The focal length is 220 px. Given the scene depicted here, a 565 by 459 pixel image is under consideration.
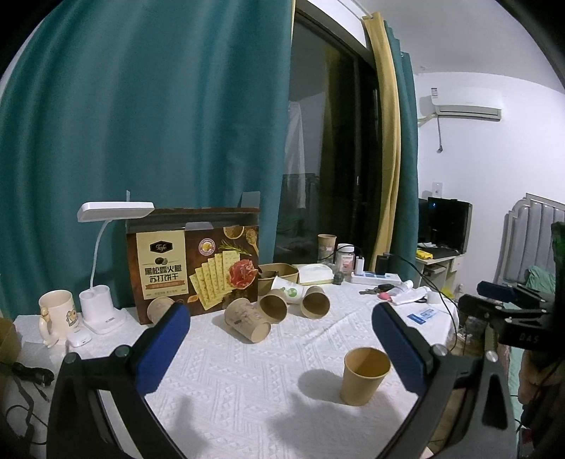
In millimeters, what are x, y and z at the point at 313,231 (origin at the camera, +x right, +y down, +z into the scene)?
(234, -62, 1527)

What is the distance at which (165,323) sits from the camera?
0.271 ft

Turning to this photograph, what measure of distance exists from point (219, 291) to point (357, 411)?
0.416 meters

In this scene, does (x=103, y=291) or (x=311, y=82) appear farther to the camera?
(x=311, y=82)

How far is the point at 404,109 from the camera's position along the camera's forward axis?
1019mm

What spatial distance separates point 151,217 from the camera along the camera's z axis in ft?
1.303

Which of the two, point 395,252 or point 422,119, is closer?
point 395,252

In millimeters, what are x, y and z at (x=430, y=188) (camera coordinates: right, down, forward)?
(1561, -544, 1803)

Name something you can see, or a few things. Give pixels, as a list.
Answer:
- brown paper cup (365, 374)

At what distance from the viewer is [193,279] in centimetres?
47.9

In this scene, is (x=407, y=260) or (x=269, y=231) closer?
(x=269, y=231)

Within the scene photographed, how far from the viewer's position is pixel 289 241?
5.248ft

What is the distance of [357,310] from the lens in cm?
56.0

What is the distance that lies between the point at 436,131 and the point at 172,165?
2483 mm

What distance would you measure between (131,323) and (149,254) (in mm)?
184

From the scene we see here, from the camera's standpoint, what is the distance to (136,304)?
15.72 inches

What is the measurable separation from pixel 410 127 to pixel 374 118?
0.891ft

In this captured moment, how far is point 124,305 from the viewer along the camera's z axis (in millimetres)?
477
